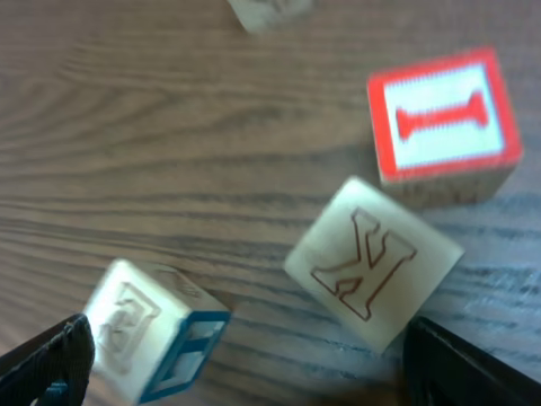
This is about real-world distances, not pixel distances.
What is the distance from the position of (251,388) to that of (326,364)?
0.99 inches

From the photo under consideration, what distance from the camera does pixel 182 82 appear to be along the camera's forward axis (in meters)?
0.160

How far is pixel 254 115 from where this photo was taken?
0.143m

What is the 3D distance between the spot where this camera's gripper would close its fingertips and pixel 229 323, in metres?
0.030

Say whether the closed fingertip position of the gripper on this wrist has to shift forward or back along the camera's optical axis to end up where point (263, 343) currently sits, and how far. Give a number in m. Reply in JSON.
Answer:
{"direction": "forward", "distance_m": 0.023}

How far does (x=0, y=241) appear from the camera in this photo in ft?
0.562

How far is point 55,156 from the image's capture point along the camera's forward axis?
175 millimetres

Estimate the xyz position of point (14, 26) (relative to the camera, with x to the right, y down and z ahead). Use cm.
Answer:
(-16.5, -11.4, 22.2)

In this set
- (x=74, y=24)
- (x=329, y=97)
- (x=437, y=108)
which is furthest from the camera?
(x=74, y=24)

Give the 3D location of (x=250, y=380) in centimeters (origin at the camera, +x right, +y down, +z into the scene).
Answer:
(-0.6, 5.7, 11.6)

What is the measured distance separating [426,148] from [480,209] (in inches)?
1.37

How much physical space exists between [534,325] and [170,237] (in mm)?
116

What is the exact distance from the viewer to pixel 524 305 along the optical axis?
0.100 meters

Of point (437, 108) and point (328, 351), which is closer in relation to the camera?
point (437, 108)

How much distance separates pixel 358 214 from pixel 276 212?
38 mm

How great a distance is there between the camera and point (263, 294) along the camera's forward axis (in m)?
0.123

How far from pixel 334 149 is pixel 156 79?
0.304 ft

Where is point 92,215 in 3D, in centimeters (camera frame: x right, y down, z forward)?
(-7.8, 0.6, 15.6)

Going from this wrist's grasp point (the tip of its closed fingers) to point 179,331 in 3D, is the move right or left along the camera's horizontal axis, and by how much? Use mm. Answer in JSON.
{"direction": "left", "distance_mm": 18}

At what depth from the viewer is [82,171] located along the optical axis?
0.543 ft

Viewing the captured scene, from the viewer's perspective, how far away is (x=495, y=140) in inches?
3.32

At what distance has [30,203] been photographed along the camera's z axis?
6.75 inches

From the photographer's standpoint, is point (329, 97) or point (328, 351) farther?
point (329, 97)

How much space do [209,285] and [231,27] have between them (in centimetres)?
11.1

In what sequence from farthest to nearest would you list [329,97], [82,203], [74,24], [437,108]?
[74,24], [82,203], [329,97], [437,108]

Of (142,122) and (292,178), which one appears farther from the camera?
(142,122)

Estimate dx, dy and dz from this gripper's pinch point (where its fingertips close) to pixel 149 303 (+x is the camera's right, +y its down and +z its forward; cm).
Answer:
(-2.8, -0.6, 0.6)
